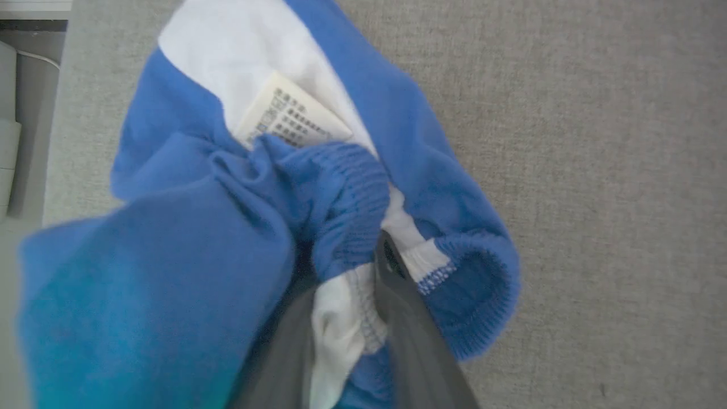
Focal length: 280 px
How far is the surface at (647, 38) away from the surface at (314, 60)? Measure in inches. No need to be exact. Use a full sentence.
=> The real-world distance between the surface at (647, 38) and the surface at (314, 60) is approximately 6 inches.
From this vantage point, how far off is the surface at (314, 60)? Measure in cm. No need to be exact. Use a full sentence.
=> The distance between the lens and the surface at (314, 60) is 10 centimetres.
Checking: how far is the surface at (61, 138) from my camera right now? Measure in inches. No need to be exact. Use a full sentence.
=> The surface at (61, 138) lies at roughly 6 inches from the camera.
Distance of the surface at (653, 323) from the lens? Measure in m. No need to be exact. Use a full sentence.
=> The surface at (653, 323) has a depth from the camera of 0.10 metres.
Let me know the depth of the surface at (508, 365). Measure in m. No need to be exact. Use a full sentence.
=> The surface at (508, 365) appears at a camera distance of 0.11 metres.
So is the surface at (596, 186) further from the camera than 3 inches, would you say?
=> yes
